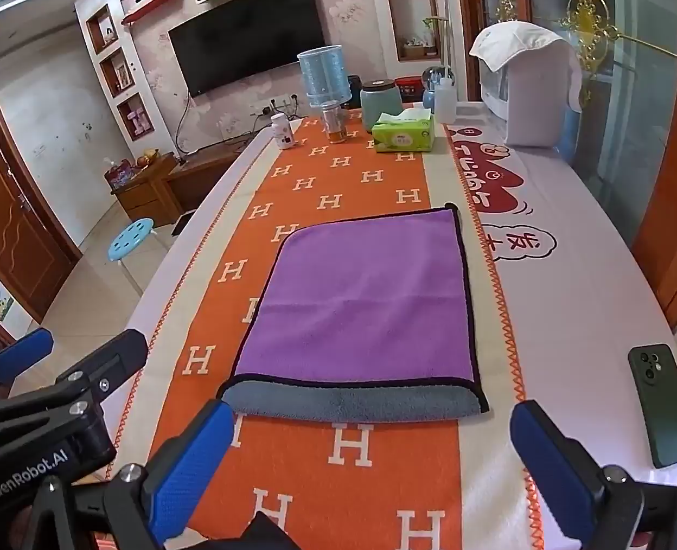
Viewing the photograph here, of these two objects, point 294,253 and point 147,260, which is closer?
point 294,253

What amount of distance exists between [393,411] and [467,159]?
565 mm

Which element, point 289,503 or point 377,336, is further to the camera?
point 377,336

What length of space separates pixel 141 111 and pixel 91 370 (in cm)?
301.0

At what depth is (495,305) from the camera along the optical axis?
0.38 m

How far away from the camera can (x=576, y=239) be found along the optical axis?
1.391 ft

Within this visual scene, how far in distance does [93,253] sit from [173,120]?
154.9 centimetres

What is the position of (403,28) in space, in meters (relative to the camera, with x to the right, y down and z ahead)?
(0.365, -1.625, 1.697)

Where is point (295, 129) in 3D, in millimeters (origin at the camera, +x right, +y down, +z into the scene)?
(-147, -480, 1014)

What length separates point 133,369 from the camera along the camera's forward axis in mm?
124

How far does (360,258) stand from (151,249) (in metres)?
2.34

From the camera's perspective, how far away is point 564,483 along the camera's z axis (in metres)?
0.06

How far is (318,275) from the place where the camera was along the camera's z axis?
1.571 feet

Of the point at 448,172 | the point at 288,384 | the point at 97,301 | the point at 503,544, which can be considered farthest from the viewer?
the point at 97,301

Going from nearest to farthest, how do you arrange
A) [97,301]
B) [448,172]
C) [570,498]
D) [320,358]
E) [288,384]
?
1. [570,498]
2. [288,384]
3. [320,358]
4. [448,172]
5. [97,301]

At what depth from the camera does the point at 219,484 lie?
293 millimetres

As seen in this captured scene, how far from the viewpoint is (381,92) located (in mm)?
742

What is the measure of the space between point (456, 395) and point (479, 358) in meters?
0.06

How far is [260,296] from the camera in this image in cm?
48.2

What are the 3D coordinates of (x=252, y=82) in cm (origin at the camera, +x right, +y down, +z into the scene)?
(-66.3, -143.0, 211.0)

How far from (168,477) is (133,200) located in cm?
291.6

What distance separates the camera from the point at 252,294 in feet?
1.62

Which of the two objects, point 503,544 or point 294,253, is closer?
point 503,544
